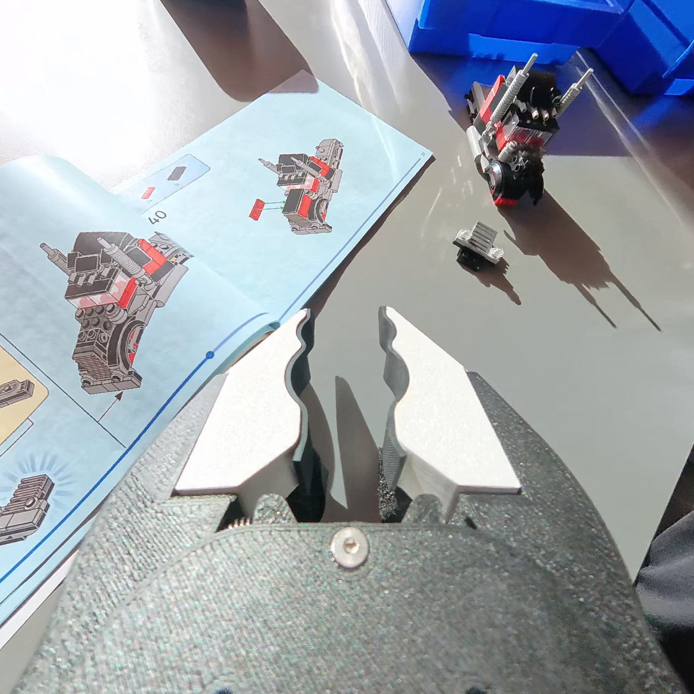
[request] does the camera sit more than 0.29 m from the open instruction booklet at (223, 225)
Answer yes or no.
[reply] no
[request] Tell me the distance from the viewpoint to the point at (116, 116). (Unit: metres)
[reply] Estimated at 0.191 m.
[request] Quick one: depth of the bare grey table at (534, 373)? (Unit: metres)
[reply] It's 0.185 m away.
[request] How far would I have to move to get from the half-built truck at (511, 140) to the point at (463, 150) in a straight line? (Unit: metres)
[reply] They're about 0.046 m apart.
